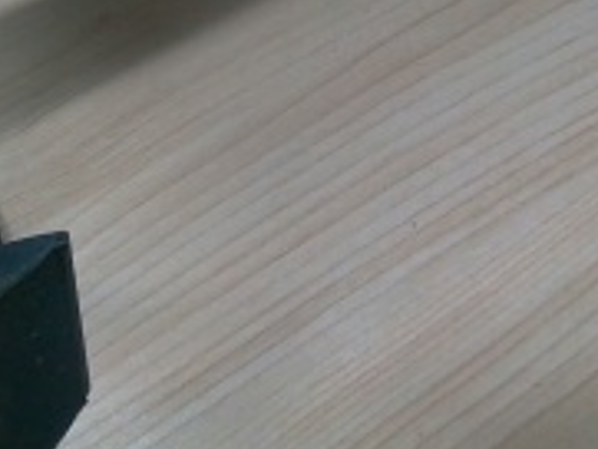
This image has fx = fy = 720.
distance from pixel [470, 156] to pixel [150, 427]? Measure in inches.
About 4.1 inches
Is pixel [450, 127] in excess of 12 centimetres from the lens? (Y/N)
Y
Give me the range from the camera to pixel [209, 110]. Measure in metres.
About 0.230 metres
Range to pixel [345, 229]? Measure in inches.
About 7.2 inches
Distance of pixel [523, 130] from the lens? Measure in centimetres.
About 19.0 centimetres
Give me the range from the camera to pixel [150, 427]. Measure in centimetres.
About 15.7 centimetres
